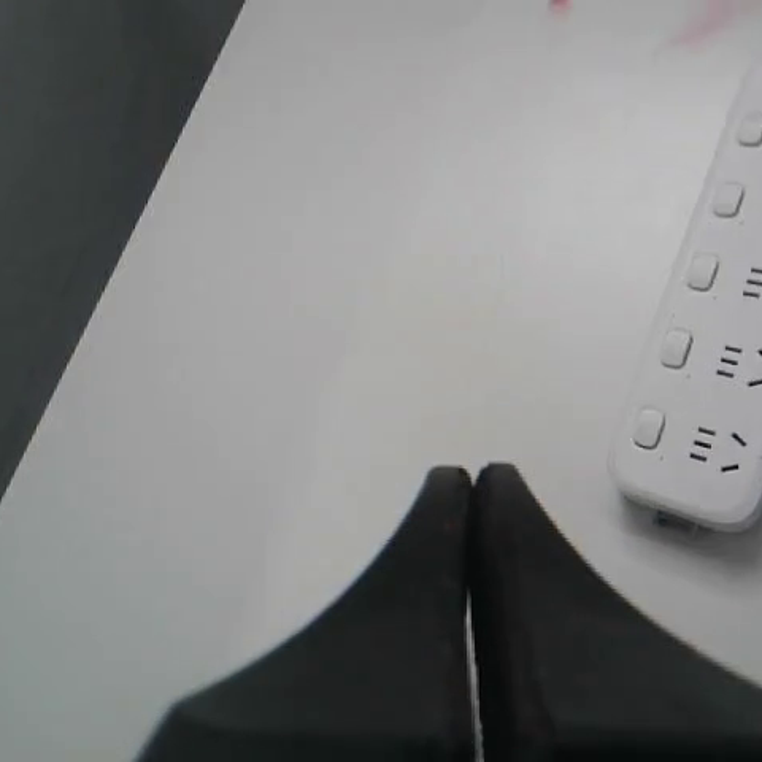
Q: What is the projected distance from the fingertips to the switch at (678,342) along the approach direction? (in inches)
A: Approximately 10.1 inches.
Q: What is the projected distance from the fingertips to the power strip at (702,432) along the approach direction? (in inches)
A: Approximately 8.9 inches.
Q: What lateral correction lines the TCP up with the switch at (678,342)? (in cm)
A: Right: 10.1 centimeters.
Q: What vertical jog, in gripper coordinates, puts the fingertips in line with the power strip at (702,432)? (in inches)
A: Down: 3.7 inches.
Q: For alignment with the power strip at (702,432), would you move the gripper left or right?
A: Right.
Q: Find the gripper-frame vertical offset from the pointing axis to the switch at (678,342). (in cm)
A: Down: 6.1 centimeters.
